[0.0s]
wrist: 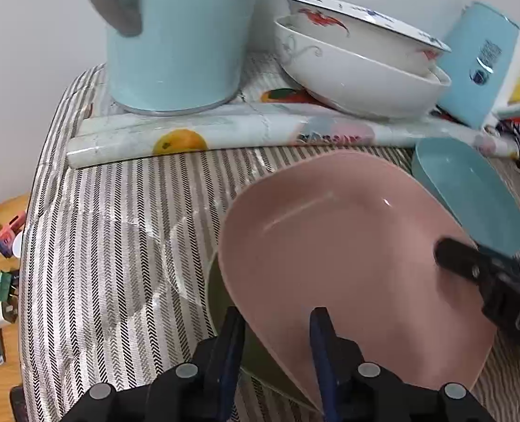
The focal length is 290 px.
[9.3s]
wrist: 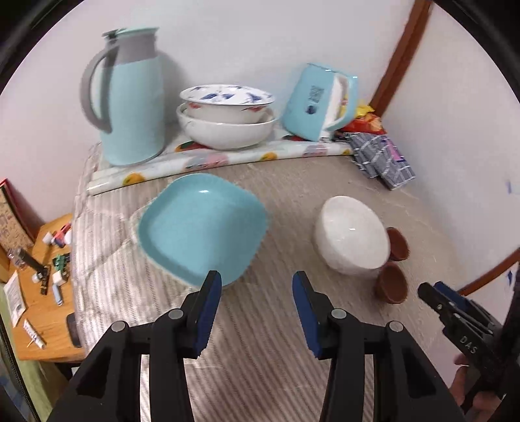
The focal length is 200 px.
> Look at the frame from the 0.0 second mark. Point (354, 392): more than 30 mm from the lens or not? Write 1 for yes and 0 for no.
1
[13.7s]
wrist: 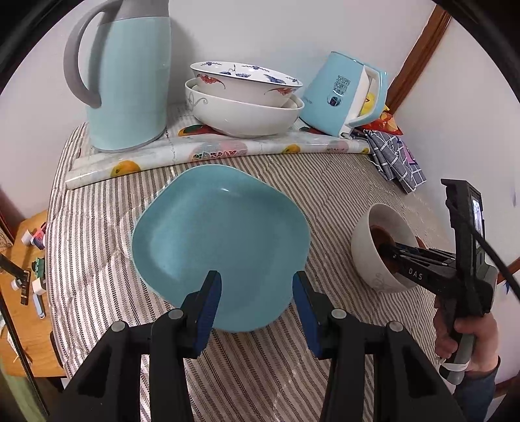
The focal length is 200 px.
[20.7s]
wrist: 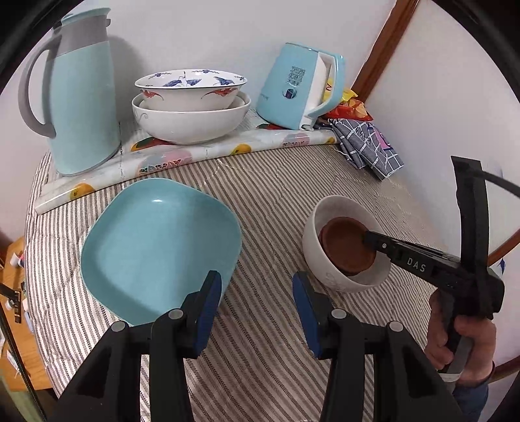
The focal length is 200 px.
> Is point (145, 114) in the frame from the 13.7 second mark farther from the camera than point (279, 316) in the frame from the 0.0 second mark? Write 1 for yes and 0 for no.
1
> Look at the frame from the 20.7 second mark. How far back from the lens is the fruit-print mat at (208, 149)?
approximately 270 mm
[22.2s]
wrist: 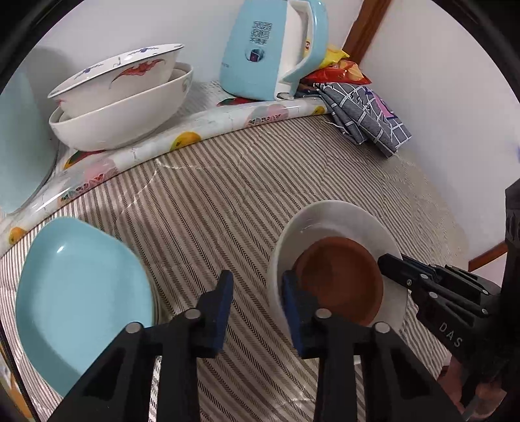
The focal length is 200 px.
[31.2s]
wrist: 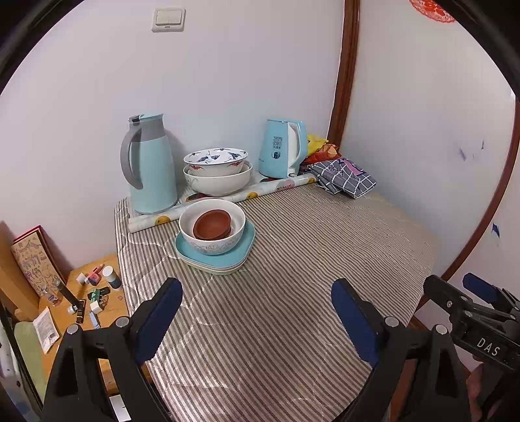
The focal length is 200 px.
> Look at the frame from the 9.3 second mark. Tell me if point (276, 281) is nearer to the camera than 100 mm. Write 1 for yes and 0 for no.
0
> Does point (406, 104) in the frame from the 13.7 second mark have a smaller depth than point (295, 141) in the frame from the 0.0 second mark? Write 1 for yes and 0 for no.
0
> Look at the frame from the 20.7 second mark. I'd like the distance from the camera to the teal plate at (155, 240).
approximately 187 mm
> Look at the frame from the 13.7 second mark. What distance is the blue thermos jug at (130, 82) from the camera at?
approximately 148 mm
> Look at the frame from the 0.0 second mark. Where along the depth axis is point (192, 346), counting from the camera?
approximately 136 mm
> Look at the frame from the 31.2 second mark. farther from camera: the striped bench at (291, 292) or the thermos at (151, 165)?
the thermos
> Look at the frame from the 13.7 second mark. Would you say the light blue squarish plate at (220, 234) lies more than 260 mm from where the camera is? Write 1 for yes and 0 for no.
0
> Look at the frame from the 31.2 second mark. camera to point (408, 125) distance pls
approximately 583 mm
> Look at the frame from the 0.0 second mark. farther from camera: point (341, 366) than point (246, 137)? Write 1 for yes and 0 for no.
0
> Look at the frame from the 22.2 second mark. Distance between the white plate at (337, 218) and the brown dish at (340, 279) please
approximately 51 mm
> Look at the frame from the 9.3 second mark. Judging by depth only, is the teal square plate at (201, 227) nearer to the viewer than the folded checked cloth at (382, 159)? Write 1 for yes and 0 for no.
1
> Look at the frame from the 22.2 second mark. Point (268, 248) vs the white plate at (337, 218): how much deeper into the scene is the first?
approximately 27 mm
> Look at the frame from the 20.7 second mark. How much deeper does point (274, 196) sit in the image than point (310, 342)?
approximately 213 mm
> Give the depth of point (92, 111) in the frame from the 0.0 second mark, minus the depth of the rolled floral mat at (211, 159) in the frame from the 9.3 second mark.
-94 mm
